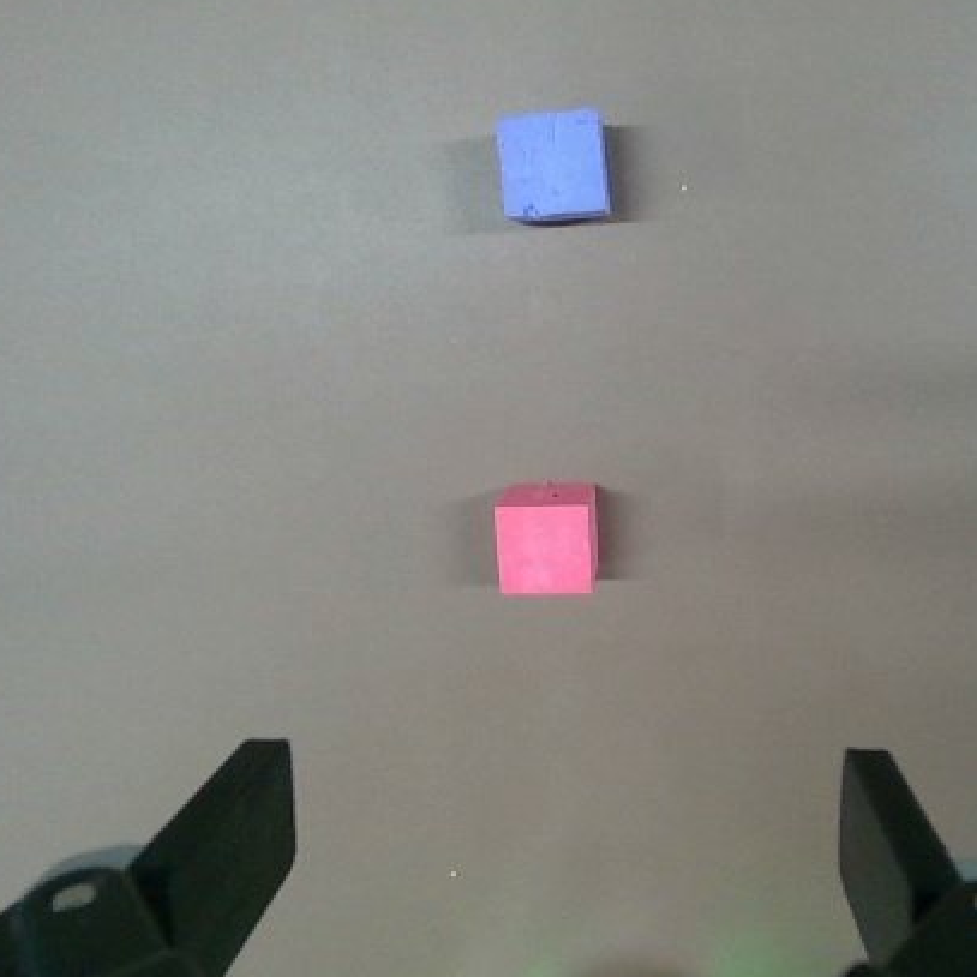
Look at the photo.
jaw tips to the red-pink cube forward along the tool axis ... 43 centimeters
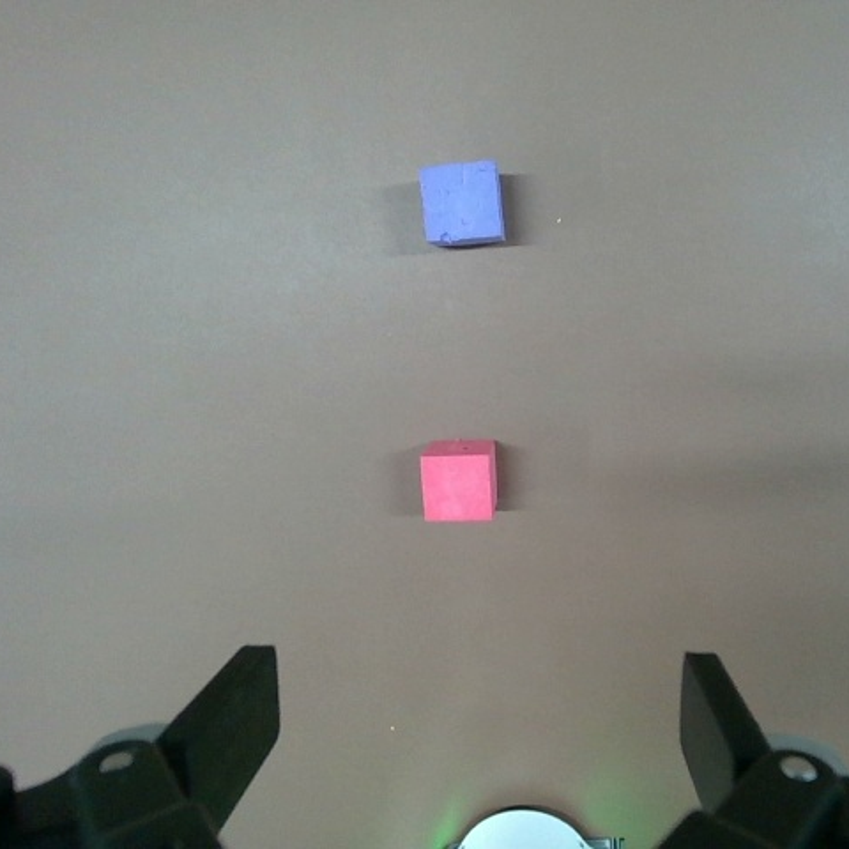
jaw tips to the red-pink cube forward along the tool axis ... 43 centimeters
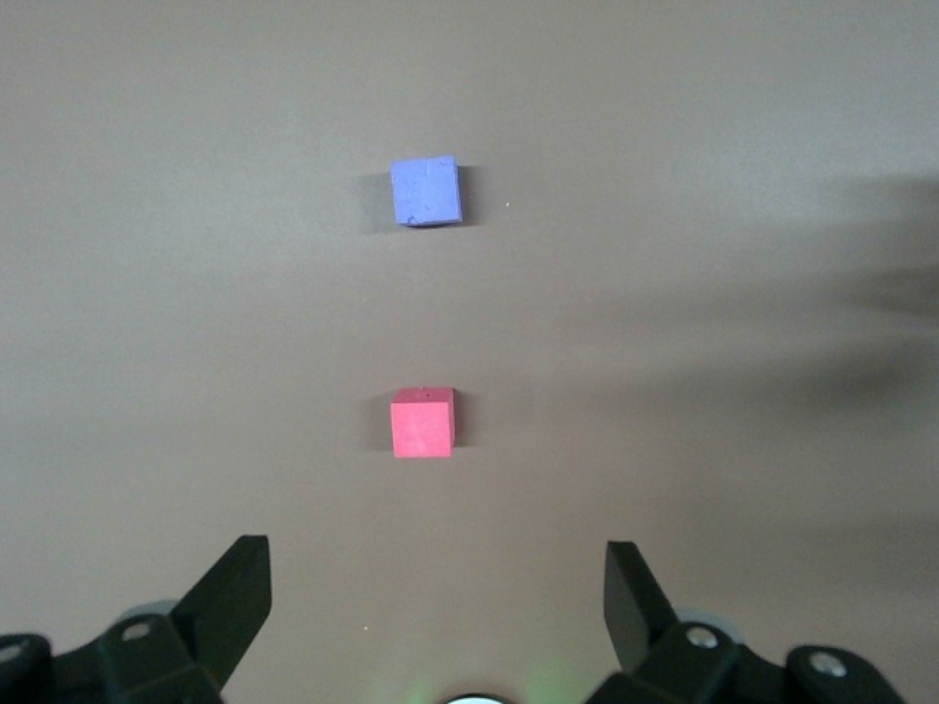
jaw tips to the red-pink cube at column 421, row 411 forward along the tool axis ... 42 centimeters
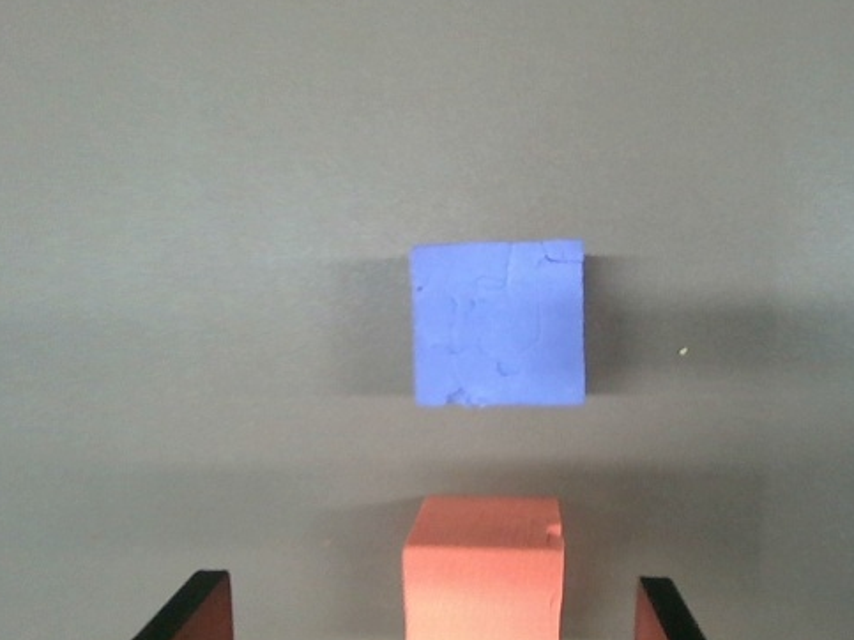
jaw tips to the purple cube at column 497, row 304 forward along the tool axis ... 9 centimeters
